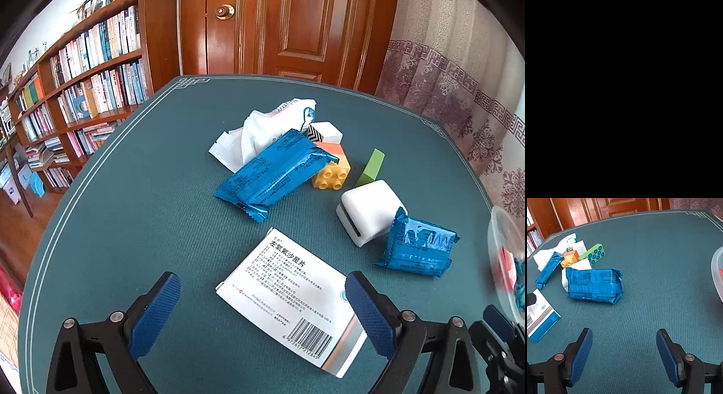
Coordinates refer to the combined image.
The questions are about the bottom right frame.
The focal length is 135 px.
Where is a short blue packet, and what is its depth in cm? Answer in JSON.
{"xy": [593, 286], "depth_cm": 19.0}
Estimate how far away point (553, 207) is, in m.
0.769
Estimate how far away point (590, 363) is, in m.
0.143
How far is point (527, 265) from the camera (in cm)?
41.1
